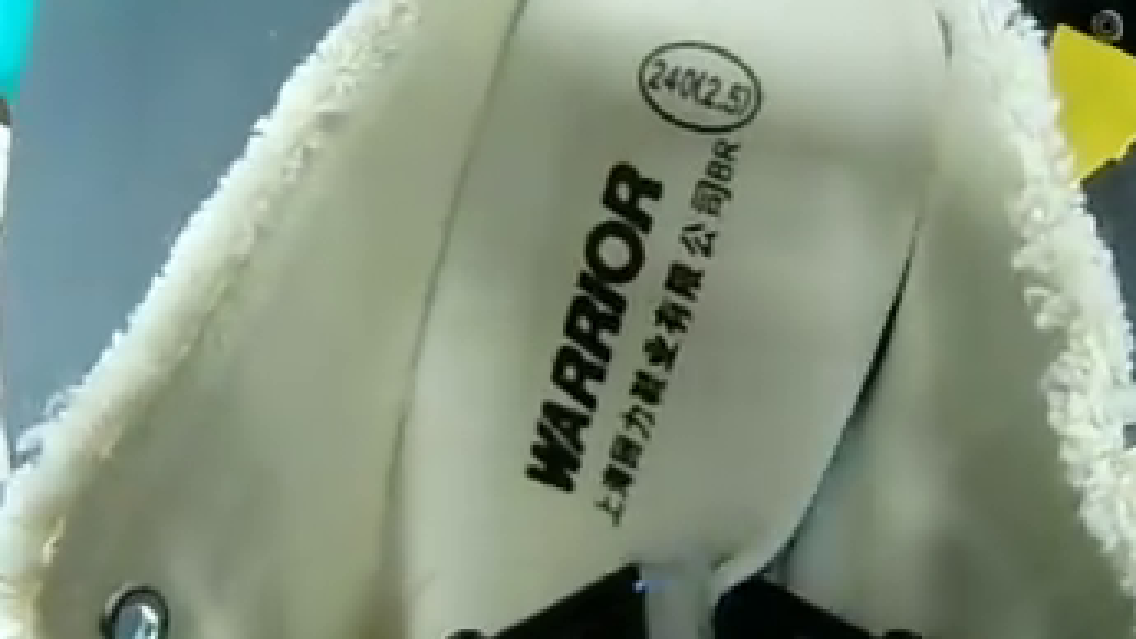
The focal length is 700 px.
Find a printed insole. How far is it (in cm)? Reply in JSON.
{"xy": [706, 136], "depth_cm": 9.1}
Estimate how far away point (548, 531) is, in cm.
10.3
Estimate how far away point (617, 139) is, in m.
0.094
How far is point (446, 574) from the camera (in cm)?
10.2
